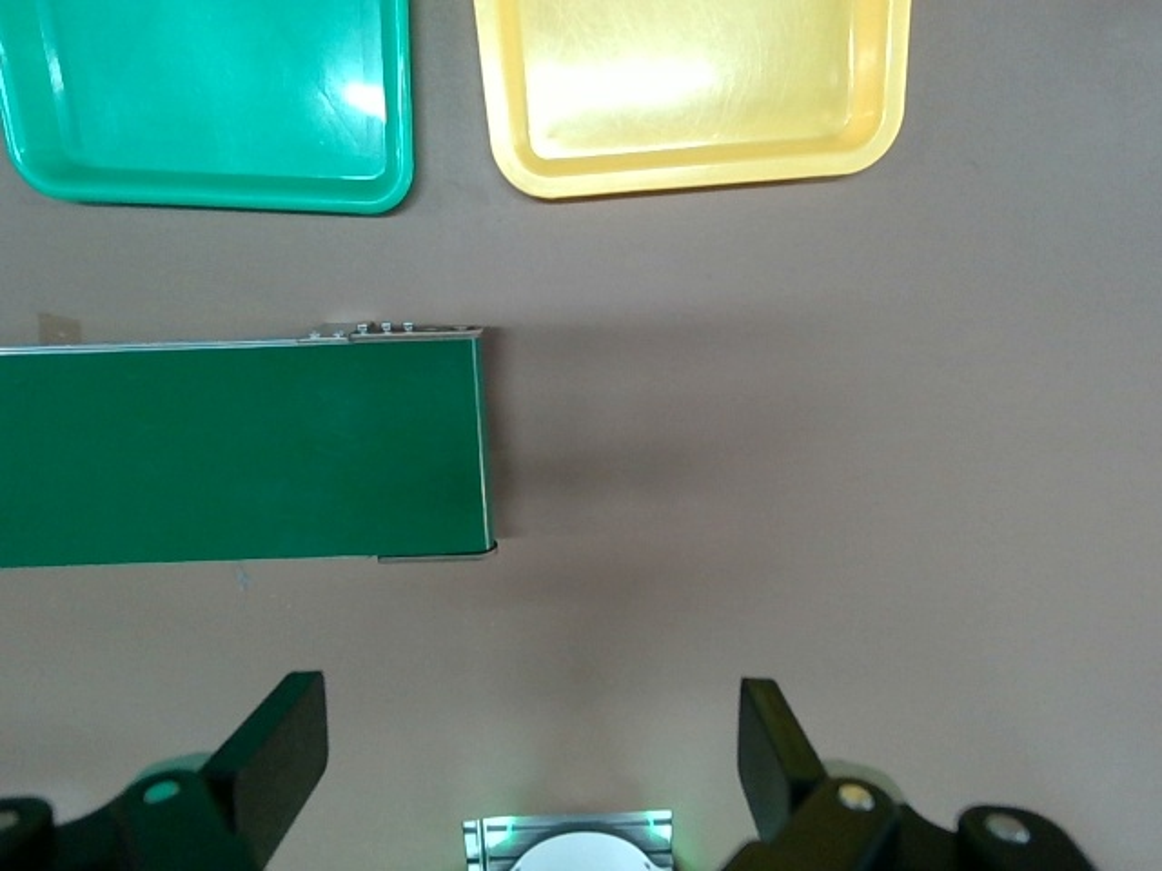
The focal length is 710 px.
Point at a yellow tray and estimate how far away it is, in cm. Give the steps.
Pixel: (610, 95)
Endpoints: (487, 98), (903, 98)
Size in pixels = 903 - 487 = 416 px
Real size: about 26.4 cm
Depth = focal length * real size / size in pixels = 710 * 26.4 / 416 = 45.1 cm
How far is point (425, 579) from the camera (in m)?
0.570
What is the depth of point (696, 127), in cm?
46.7
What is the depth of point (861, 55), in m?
0.450
